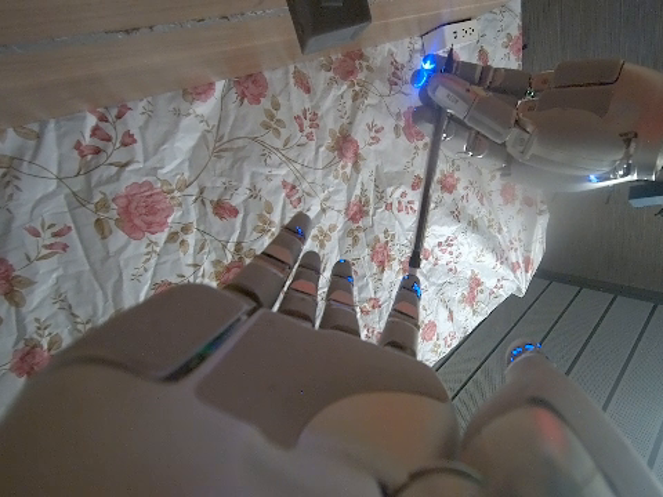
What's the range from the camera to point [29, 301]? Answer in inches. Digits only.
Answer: 19.7
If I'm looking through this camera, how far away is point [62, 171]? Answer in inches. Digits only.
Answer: 19.6
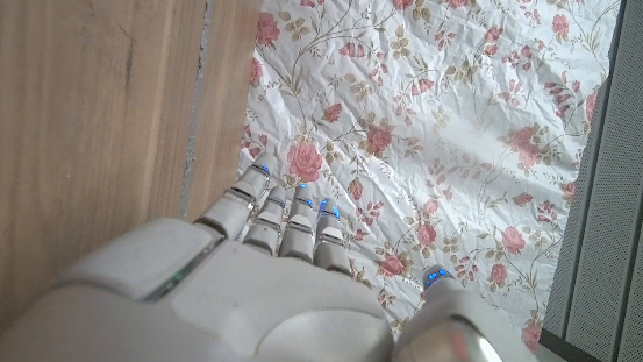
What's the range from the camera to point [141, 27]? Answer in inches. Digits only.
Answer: 7.6
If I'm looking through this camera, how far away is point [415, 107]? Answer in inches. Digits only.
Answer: 23.3
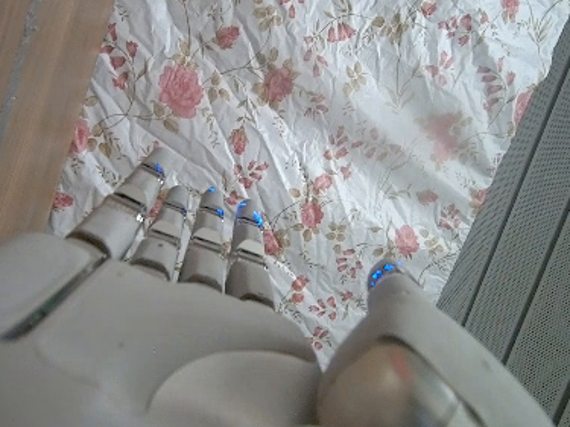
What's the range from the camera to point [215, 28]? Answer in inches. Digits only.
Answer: 22.2
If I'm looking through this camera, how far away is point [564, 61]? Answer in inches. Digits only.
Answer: 59.3
